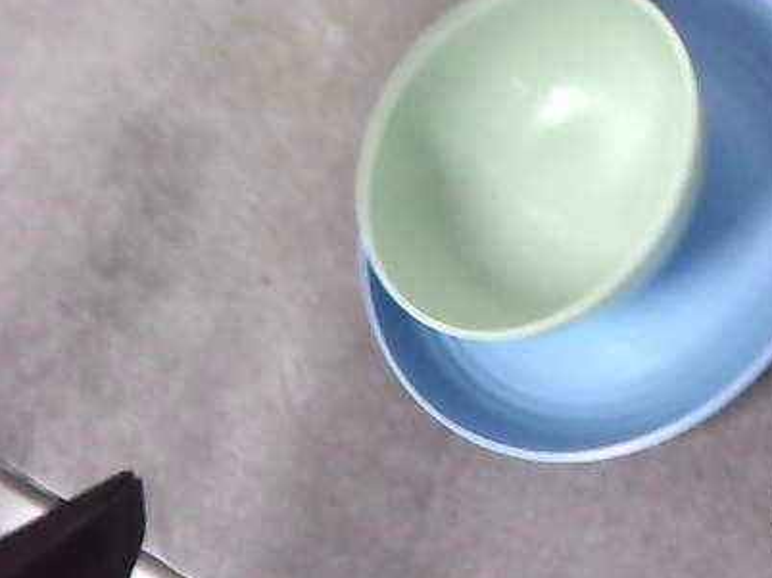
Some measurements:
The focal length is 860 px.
**Could you estimate how far the green bowl seen at x=529, y=181 is from the fingertips of the gripper? A rough figure will do. Don't use digits.**
twenty-six centimetres

**left or right of the jaws: the blue plate seen at x=605, y=386**
right

**Would moving the gripper 9 centimetres in its pointing direction leave it still before the blue plate seen at x=605, y=386?**
yes

